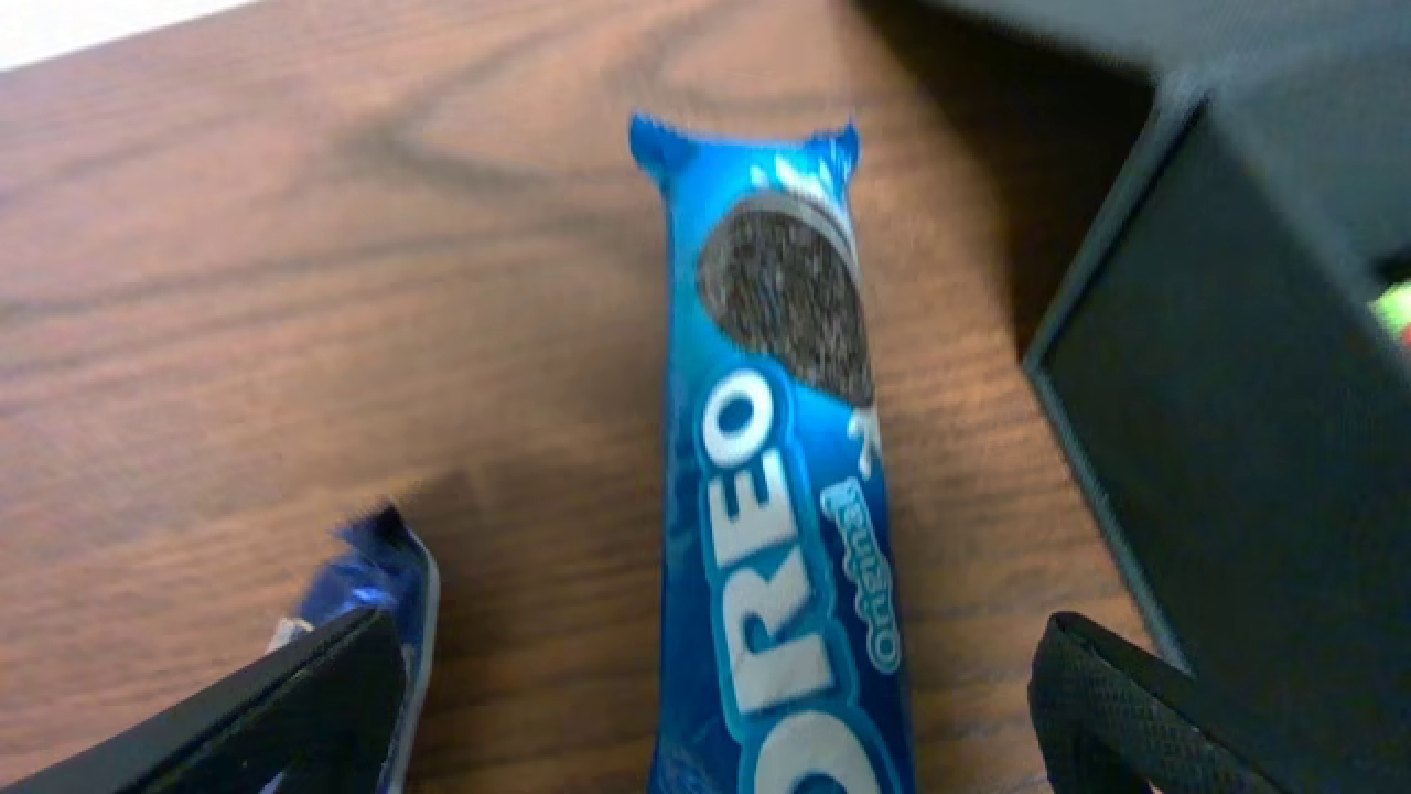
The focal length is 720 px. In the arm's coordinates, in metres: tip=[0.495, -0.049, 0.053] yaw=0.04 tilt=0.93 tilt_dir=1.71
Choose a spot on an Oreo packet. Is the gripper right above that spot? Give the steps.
Oreo packet: pixel (785, 720)
Where the gripper would land: (718, 666)
Error right in the image ≈ 0.011 m
Error up in the image ≈ -0.007 m
Image right, in the arm's axes = (cos(yaw), sin(yaw)) = (cos(0.04), sin(0.04)) = (0.999, 0.040)
Image up, in the arm's axes = (-sin(yaw), cos(yaw)) = (-0.040, 0.999)
Move = error right * image right + error up * image up = 0.011 * (0.999, 0.040) + (-0.007) * (-0.040, 0.999) = (0.011, -0.007) m
Target = tip + move = (0.495, -0.049) + (0.011, -0.007) = (0.506, -0.056) m
Length of the move = sqrt(0.011^2 + (-0.007)^2) = 0.013 m
Lined up (within 0.02 m)? 0.013 < 0.02, so yes
